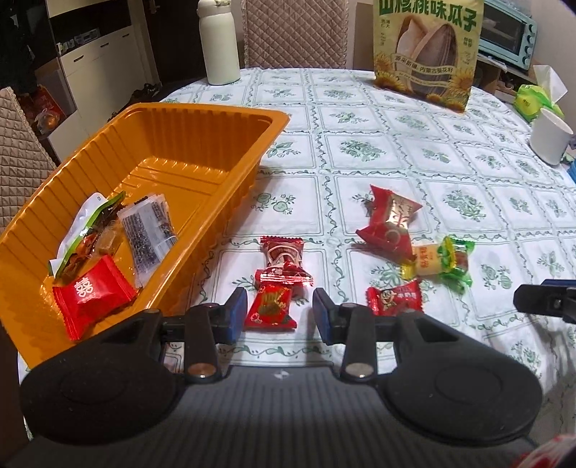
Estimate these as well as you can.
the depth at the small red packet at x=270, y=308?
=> It's roughly 16.2 cm from the lens.
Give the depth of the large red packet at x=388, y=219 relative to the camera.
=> 19.1 cm, roughly.
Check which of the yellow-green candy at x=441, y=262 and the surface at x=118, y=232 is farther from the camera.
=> The surface at x=118, y=232 is farther.
